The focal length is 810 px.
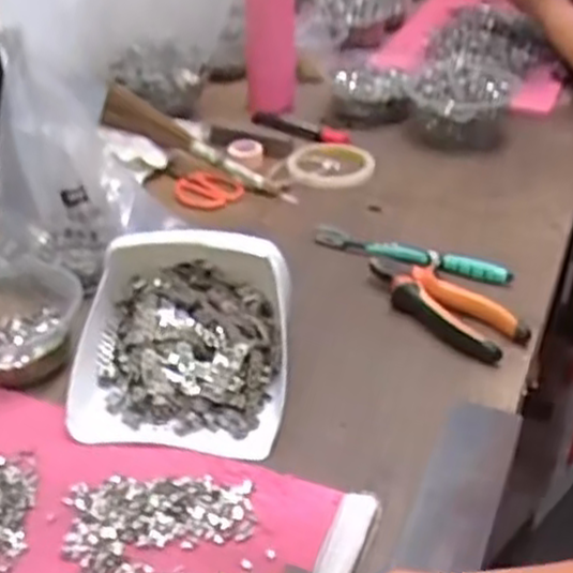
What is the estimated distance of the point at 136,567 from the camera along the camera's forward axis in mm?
462

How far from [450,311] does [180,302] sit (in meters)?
0.224

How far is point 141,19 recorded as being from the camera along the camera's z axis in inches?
39.76

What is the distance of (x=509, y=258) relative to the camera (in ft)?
2.679

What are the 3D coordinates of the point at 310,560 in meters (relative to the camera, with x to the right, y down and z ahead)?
(0.014, 0.160, 0.472)

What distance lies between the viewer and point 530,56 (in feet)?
4.056

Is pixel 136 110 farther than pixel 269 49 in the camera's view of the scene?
No

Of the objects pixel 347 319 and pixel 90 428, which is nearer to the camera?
pixel 90 428

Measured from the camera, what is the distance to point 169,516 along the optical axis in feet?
1.602

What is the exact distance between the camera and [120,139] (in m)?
0.936

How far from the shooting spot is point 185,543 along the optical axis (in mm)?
476

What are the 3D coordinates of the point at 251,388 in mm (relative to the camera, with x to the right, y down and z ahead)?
(-26, 73, 582)

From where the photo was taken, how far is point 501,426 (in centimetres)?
57.2

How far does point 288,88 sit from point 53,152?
1.697ft

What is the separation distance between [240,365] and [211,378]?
24mm

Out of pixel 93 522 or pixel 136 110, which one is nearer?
pixel 93 522

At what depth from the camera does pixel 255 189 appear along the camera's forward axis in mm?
884

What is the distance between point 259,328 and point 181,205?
278 mm

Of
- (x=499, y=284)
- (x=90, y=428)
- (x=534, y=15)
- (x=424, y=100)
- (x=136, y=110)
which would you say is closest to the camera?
(x=90, y=428)

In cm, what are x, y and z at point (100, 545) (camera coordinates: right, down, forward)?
(-11.1, 15.4, 47.4)

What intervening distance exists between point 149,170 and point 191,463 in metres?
0.465

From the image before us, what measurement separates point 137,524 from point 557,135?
78.3cm

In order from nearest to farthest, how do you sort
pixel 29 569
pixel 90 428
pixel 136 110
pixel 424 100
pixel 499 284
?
pixel 29 569
pixel 90 428
pixel 499 284
pixel 136 110
pixel 424 100
